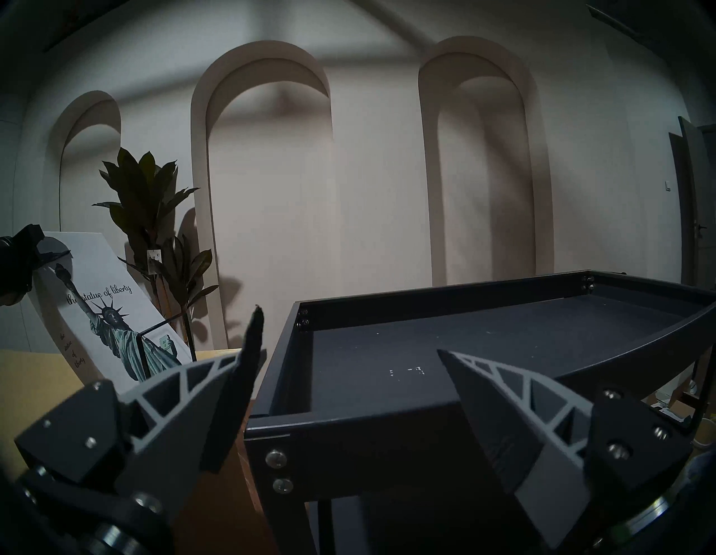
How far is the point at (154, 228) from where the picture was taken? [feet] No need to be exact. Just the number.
4
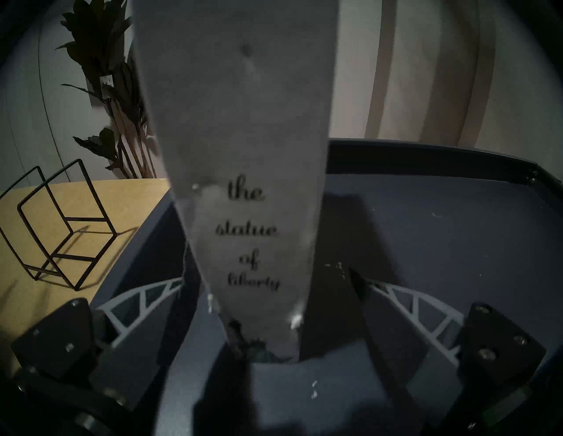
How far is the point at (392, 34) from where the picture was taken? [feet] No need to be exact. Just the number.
3
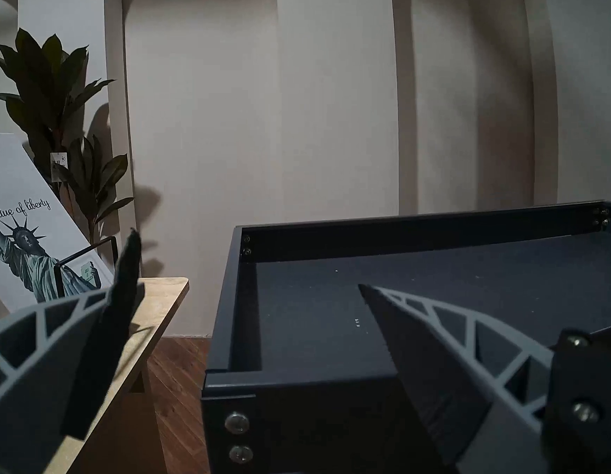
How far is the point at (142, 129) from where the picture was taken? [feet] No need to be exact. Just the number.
5
